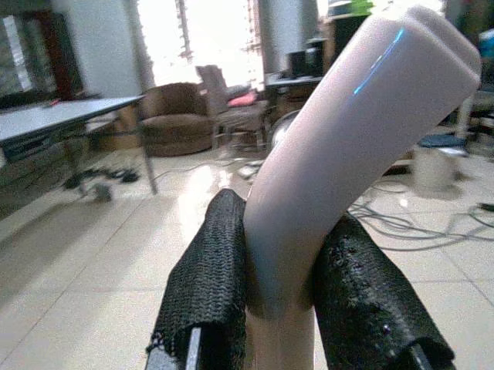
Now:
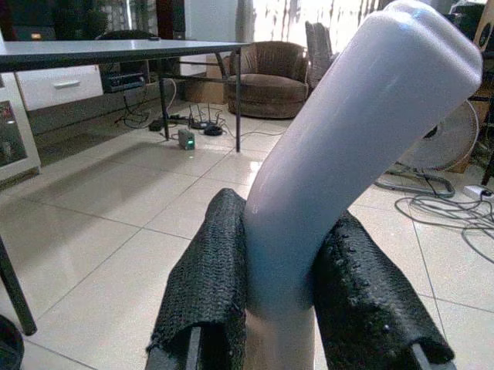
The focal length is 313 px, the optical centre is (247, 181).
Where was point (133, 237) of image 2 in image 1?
[59, 300]
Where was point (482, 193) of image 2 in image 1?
hidden
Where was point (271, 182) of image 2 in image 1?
moved
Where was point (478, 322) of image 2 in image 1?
hidden
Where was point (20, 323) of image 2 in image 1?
out of view
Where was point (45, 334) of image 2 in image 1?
out of view
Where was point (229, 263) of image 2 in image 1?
on the gripper
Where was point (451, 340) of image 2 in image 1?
hidden
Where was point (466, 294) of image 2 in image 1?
hidden
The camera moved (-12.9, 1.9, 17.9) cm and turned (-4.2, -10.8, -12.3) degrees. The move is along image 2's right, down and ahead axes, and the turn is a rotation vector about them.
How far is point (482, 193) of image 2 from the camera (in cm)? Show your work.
Same point in image 1: hidden, so can't triangulate
Estimated depth ≈ 137.5 cm
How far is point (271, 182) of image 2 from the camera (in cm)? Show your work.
Same point in image 1: it moved, so can't triangulate
Estimated depth ≈ 7.3 cm
